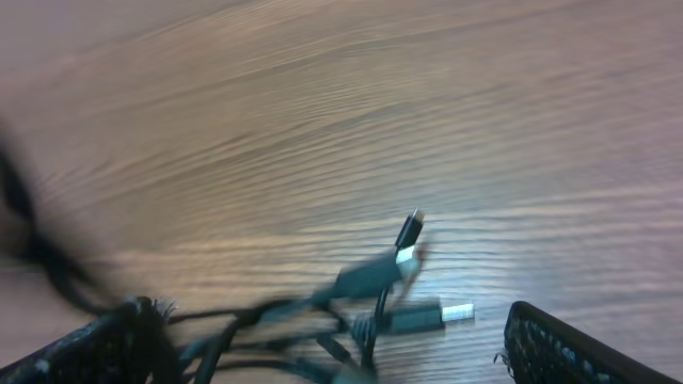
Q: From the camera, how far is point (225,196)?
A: I'd say 342 millimetres.
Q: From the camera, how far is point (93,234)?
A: I'd say 368 millimetres.
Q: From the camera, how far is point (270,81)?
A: I'd say 404 millimetres.
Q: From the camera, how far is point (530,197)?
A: I'd say 262 millimetres.
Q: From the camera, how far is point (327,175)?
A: I'd say 321 millimetres.
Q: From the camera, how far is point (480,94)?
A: I'd say 317 millimetres.
